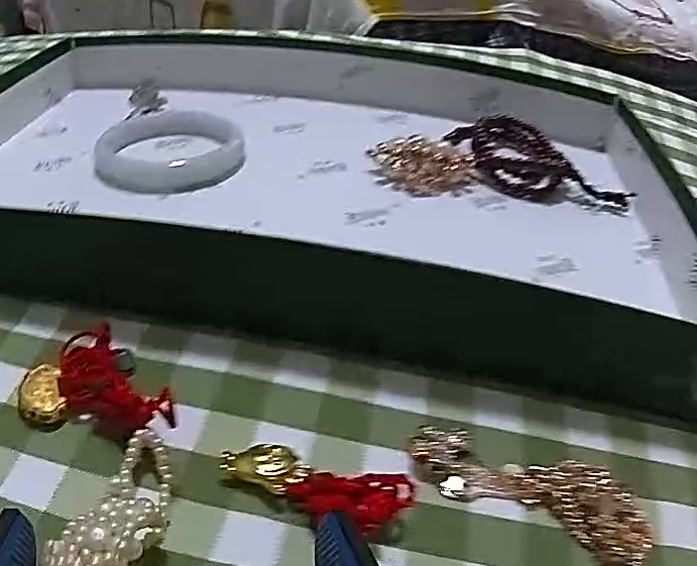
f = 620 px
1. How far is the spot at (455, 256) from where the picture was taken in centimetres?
23.3 centimetres.
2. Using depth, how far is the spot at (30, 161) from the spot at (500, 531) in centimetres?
26.1 centimetres.
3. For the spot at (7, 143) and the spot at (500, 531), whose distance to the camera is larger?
The spot at (7, 143).
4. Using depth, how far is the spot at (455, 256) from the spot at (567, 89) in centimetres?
16.4 centimetres.
